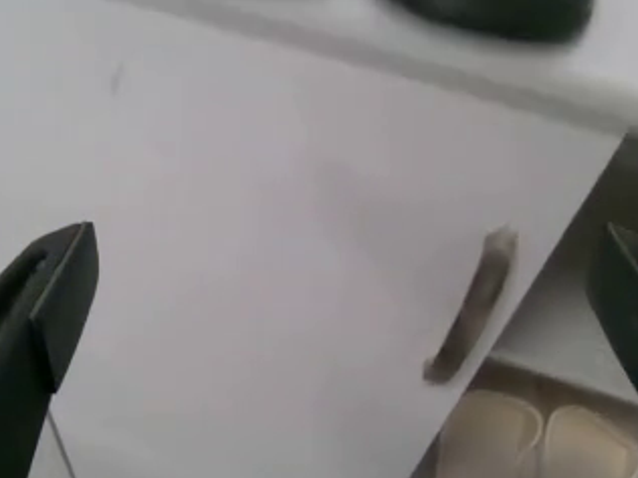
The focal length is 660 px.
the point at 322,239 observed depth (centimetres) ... 28.3
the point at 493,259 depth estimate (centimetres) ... 25.3
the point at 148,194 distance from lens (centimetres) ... 29.3
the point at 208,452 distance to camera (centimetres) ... 47.1
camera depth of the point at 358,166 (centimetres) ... 25.1
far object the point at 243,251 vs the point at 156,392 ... point at 156,392
